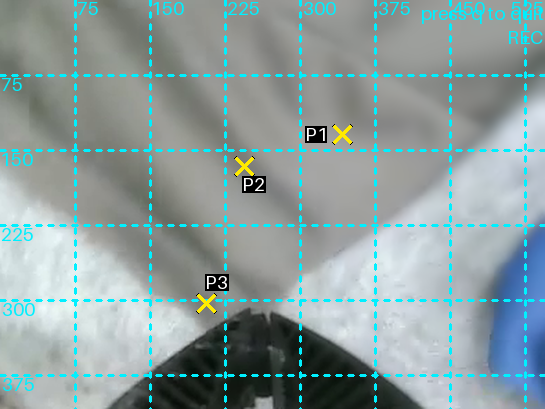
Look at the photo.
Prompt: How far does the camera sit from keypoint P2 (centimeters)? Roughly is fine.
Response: 18

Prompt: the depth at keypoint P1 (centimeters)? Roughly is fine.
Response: 18

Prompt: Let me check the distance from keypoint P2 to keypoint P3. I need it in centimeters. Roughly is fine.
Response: 5

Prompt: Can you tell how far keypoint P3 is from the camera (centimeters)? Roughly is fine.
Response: 20

